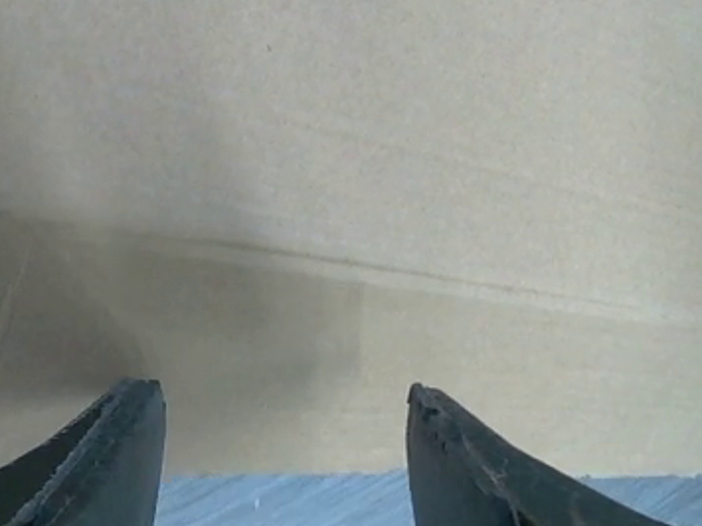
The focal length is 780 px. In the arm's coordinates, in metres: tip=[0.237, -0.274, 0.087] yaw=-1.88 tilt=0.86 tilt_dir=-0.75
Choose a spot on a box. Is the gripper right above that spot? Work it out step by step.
Box: pixel (287, 123)
Going straight down, the gripper lands at: (251, 383)
Offset right in the picture ≈ 0.002 m
Offset up in the picture ≈ 0.053 m
Picture right, in the arm's axes = (cos(yaw), sin(yaw)) = (cos(-1.88), sin(-1.88)) = (-0.304, -0.953)
Picture up, in the arm's axes = (-sin(yaw), cos(yaw)) = (0.953, -0.304)
Move = offset right · picture right + offset up · picture up = 0.002 · (-0.304, -0.953) + 0.053 · (0.953, -0.304) = (0.050, -0.018) m
Target = tip + move = (0.237, -0.274) + (0.050, -0.018) = (0.287, -0.292) m
Length of the move = √(0.050² + (-0.018)²) = 0.053 m
Lined up (within 0.02 m)? 0.053 ≥ 0.02, so no
